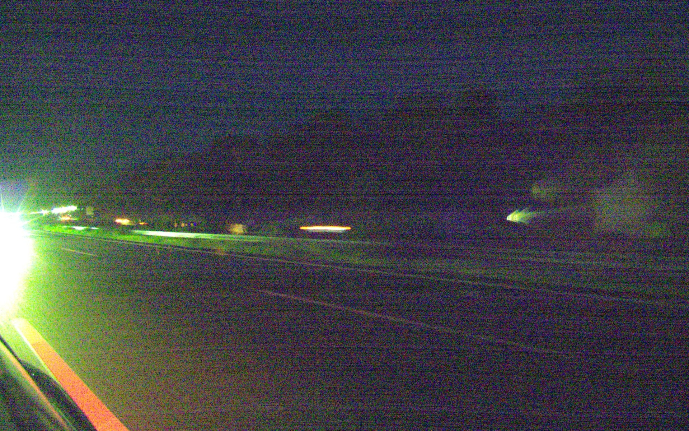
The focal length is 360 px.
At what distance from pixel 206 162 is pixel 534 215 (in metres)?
62.2

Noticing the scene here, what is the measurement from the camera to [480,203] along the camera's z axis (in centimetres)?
3378

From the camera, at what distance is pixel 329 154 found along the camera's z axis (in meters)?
49.2

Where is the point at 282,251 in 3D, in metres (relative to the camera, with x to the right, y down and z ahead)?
(-2.48, 1.59, 15.64)

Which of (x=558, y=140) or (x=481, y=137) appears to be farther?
(x=481, y=137)

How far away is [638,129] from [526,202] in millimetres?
9118

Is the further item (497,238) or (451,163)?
(451,163)

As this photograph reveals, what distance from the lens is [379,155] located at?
137 feet

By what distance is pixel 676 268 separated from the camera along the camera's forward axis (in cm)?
767

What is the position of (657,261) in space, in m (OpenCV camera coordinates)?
(7.02, 1.01, 7.89)

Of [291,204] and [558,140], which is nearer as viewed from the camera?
[558,140]

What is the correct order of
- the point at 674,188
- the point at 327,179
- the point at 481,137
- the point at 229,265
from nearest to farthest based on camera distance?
the point at 229,265, the point at 674,188, the point at 481,137, the point at 327,179

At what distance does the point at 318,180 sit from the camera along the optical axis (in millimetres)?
47283

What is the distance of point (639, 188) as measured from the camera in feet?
84.3

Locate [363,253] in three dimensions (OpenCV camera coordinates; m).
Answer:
(0.85, 1.31, 12.51)

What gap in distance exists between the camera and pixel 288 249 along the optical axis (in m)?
15.8

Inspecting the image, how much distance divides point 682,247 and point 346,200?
122 ft

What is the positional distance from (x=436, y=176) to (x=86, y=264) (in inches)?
1223

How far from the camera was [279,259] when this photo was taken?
13.8 meters

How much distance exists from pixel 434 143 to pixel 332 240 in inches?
981

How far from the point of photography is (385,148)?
147ft

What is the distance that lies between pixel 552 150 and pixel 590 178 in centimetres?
352

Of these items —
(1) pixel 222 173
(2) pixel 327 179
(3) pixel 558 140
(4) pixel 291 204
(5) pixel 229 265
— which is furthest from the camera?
(1) pixel 222 173
